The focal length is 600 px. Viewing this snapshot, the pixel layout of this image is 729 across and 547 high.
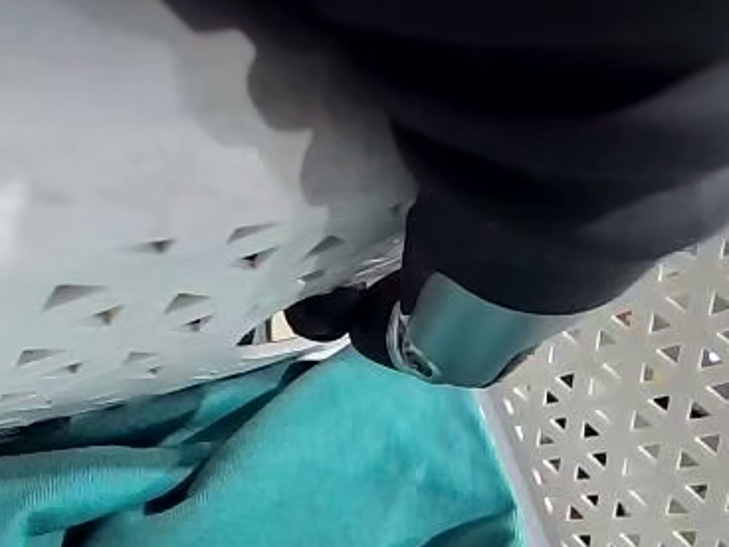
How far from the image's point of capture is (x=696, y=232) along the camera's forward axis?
6.6cm

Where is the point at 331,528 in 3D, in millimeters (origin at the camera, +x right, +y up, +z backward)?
(-8, -61, -145)

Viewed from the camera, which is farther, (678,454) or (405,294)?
(678,454)

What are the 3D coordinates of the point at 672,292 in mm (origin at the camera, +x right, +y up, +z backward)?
(112, -7, -242)

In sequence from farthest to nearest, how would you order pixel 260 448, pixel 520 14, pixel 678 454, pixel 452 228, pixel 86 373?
pixel 678 454, pixel 260 448, pixel 86 373, pixel 452 228, pixel 520 14

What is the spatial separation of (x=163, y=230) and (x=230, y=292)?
0.024 m

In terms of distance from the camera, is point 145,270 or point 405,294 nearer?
point 145,270

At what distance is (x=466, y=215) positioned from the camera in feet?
0.218

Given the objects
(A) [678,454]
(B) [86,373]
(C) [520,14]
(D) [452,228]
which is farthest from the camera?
(A) [678,454]

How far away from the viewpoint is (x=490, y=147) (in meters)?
0.059

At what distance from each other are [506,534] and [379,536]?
0.033 m

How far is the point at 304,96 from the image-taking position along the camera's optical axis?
5.6 cm

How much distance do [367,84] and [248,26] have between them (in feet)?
0.045

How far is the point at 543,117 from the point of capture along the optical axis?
0.055 metres

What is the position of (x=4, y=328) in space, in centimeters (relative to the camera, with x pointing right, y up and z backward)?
(-3.9, -0.6, -6.0)

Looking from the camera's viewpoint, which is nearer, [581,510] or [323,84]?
[323,84]

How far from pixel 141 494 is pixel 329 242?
0.084m

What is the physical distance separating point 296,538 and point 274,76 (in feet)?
0.378

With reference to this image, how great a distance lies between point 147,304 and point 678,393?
18.5 cm

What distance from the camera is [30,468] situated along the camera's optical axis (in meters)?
0.117

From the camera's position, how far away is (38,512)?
0.115 m

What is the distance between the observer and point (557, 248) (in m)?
0.067

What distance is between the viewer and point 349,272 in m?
0.096
